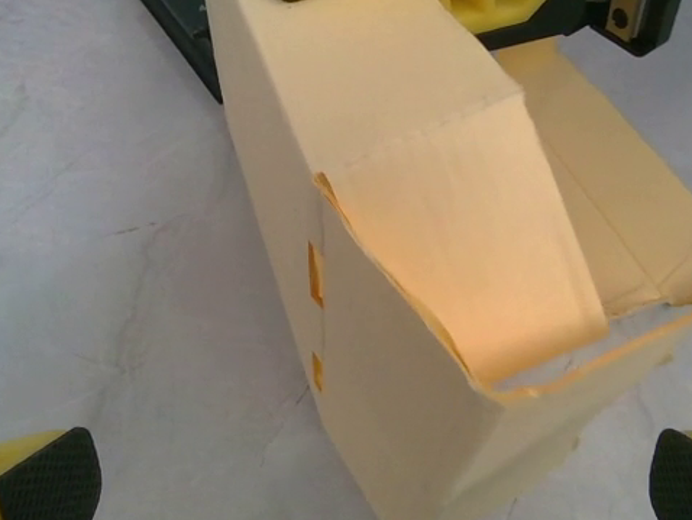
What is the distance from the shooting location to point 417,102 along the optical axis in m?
0.098

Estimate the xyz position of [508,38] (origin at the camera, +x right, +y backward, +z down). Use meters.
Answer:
(0.040, -0.137, -0.055)

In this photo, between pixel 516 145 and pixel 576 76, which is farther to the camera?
pixel 576 76

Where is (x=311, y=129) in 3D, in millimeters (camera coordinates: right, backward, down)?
(-6, -99, -23)

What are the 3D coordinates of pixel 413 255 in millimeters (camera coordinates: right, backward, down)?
(11, -92, -1)

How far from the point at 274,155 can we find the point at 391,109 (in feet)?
0.120

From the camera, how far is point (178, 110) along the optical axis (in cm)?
30.0

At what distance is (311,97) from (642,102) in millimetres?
227

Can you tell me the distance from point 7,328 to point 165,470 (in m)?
0.097

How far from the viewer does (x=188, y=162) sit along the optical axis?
279mm

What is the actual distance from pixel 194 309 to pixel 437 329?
0.168 m

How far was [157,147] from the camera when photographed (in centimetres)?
28.7

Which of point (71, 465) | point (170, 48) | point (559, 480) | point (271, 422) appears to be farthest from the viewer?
point (170, 48)

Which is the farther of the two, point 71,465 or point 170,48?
point 170,48

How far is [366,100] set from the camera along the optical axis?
10.1cm

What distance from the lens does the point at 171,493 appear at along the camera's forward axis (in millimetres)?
195

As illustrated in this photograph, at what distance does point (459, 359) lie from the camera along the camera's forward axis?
0.264 ft

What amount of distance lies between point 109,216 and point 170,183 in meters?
0.031

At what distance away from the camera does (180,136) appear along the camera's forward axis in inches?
11.38

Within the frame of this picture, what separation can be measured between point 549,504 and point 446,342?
5.00 inches

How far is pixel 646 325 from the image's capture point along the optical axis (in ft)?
0.670

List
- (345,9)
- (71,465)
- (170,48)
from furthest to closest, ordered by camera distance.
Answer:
(170,48), (345,9), (71,465)

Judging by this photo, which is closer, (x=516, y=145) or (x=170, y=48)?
(x=516, y=145)
